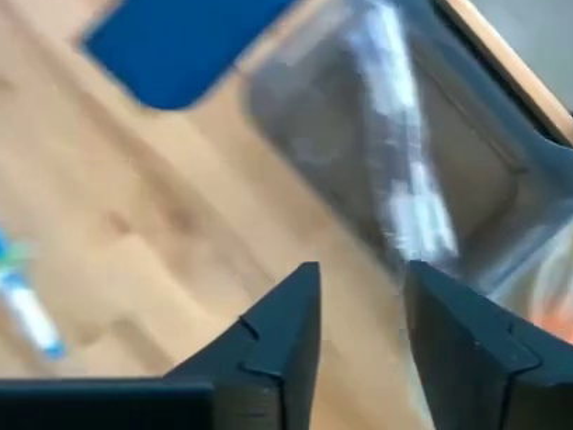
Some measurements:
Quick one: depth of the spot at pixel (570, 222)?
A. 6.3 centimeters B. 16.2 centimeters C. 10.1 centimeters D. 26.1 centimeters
D.
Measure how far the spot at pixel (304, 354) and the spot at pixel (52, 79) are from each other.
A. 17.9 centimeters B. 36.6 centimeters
B.
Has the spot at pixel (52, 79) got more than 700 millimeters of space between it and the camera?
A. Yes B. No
B.
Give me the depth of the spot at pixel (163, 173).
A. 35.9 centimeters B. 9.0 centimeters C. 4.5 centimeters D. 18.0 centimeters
A.
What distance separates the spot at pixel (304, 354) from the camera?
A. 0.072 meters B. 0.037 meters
A.
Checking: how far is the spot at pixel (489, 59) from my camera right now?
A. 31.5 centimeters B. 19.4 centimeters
A.
